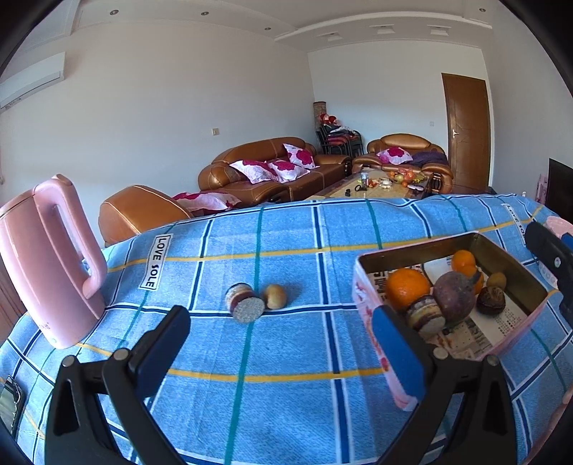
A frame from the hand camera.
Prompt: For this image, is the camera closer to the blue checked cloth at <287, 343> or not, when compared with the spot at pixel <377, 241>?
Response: yes

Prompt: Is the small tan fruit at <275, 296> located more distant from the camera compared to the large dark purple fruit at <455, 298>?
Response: yes

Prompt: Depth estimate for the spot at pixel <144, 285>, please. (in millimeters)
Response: about 265 millimeters

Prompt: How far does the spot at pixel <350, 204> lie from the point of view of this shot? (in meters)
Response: about 0.300 meters

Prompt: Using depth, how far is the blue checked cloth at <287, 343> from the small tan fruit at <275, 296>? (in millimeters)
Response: about 52 millimeters

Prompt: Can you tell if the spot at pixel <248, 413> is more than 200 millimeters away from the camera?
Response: no

